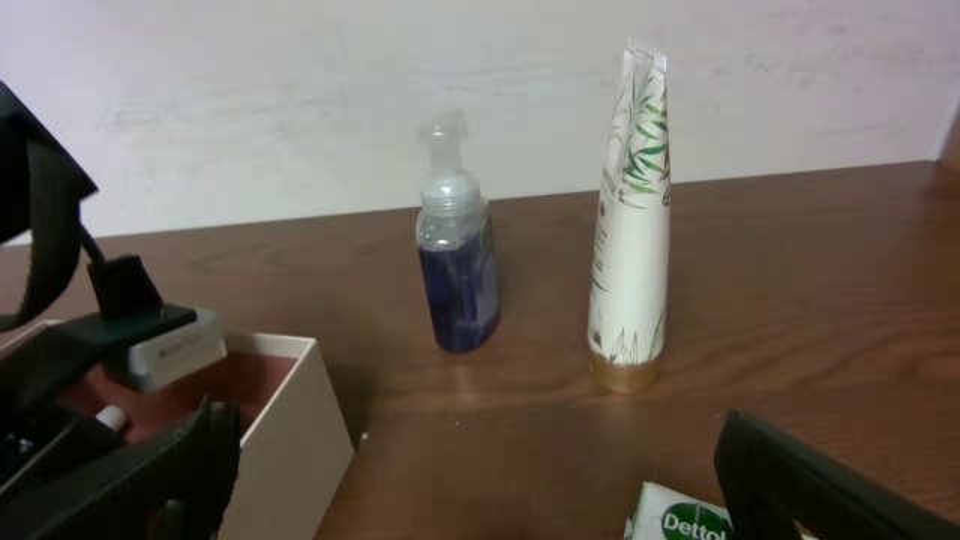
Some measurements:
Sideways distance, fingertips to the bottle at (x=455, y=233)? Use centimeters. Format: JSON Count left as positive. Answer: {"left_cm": 1.5}
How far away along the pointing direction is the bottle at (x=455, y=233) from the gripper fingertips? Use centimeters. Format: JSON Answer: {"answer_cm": 23.4}
